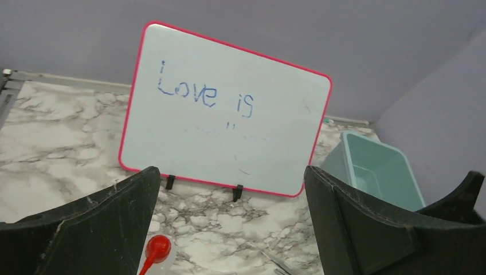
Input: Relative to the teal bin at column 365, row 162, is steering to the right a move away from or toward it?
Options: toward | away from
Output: toward
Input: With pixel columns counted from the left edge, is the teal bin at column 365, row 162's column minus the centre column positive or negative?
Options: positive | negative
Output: positive
